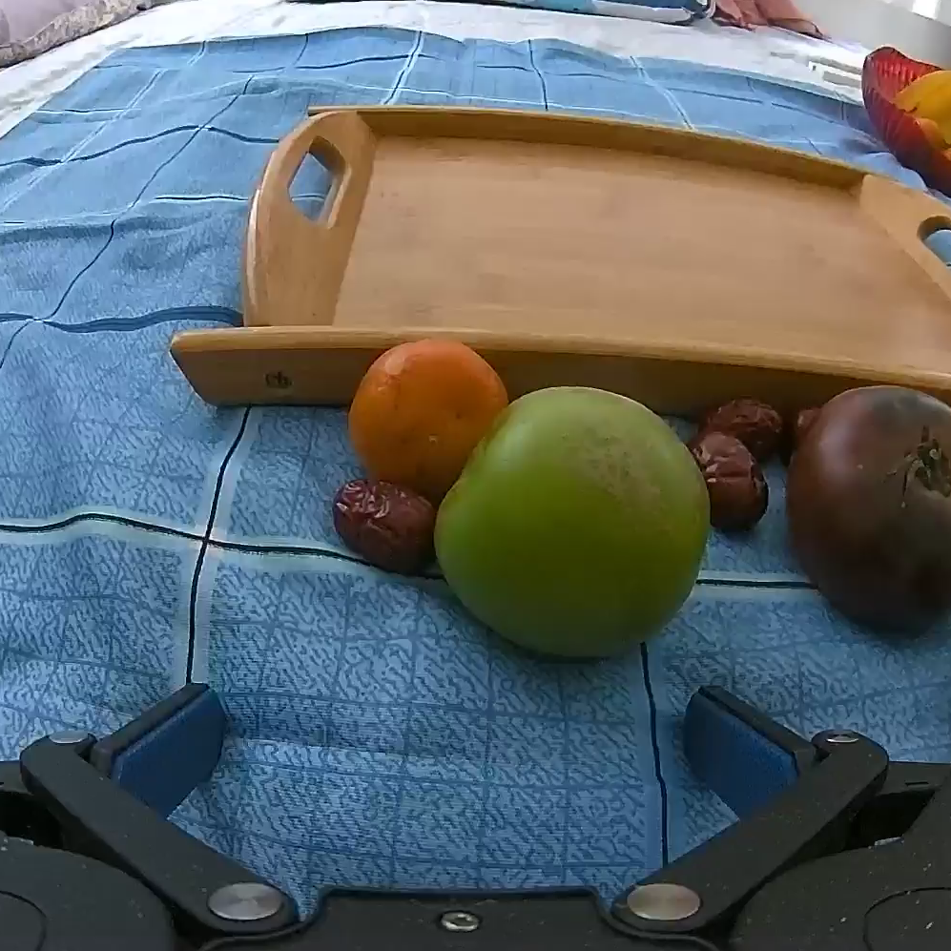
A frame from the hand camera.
If a vertical line swept across the image from left to right, which would it hit last: the small orange near (426, 397) or the green apple near (569, 530)? The green apple.
Would a person facing the camera see the green apple near (569, 530) to the left of the small orange near (426, 397)? Yes.
Where should a text box go to avoid covering the wooden tray near (671, 268), left or right? Left.
